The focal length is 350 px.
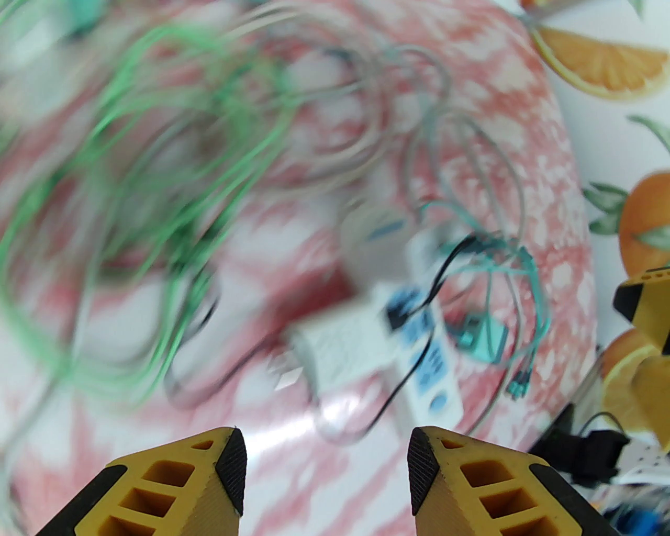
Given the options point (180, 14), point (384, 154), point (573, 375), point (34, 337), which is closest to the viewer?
point (34, 337)

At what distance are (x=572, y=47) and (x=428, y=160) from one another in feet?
1.84

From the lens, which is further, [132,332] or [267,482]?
[267,482]

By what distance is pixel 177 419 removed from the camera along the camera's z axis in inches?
7.34

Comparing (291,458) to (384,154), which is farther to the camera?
(384,154)

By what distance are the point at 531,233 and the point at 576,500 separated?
0.40 m

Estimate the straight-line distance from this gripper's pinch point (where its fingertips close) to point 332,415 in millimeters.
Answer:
157

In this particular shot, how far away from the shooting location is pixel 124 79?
156 millimetres

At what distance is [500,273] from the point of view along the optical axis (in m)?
0.34

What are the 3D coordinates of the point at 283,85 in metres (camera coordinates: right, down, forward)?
(-0.030, -0.133, 0.228)

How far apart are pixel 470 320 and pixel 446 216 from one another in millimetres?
95

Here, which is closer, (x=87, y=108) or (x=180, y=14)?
(x=87, y=108)

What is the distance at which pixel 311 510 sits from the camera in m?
0.23

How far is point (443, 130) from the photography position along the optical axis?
0.31m

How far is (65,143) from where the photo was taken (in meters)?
0.16

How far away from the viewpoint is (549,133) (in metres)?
0.44

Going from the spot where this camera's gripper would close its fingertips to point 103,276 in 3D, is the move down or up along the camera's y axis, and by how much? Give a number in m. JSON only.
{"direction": "up", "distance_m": 0.042}

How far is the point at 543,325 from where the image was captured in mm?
391

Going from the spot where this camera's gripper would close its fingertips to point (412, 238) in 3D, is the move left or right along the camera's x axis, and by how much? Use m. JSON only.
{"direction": "right", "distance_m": 0.049}

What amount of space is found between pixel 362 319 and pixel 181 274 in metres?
0.11

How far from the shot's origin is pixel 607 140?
46.7 centimetres

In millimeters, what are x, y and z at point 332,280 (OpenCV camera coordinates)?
(5, 7, 242)

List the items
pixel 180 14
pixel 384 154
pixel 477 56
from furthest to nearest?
pixel 477 56 > pixel 384 154 > pixel 180 14

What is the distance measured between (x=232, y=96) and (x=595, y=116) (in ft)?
2.20

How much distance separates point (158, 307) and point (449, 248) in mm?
167

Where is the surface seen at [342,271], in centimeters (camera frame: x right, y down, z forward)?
(1.2, 0.1, 24.6)

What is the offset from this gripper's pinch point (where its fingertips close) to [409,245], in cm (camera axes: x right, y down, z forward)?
(4.7, -5.8, 8.3)
